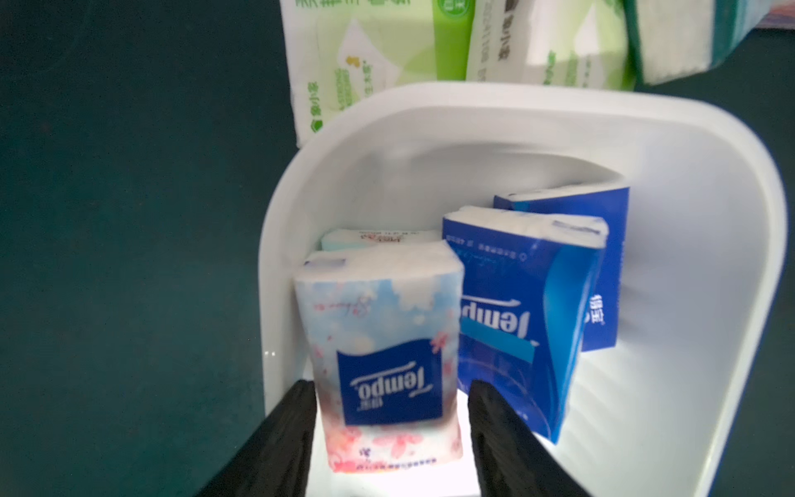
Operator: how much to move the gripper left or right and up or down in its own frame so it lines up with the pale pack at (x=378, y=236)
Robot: left 0.006 m and up 0.040 m
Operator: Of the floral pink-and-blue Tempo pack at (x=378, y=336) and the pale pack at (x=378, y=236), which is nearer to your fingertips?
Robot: the floral pink-and-blue Tempo pack
